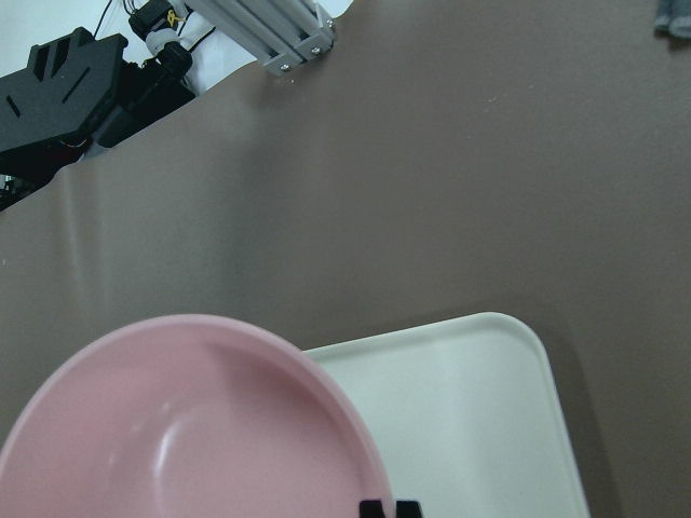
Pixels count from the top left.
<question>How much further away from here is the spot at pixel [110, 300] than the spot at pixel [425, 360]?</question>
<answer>Around 18.2 cm, I think.</answer>
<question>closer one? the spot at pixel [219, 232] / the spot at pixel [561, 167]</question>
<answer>Looks like the spot at pixel [561, 167].</answer>
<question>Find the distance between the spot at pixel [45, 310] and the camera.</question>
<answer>The depth is 59.1 cm.</answer>
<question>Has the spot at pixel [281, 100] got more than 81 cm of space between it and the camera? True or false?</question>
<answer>false</answer>
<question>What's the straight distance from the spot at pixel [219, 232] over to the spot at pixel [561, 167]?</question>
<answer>30.1 cm or so.</answer>
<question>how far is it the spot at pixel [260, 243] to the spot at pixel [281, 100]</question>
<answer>roughly 13.3 cm</answer>
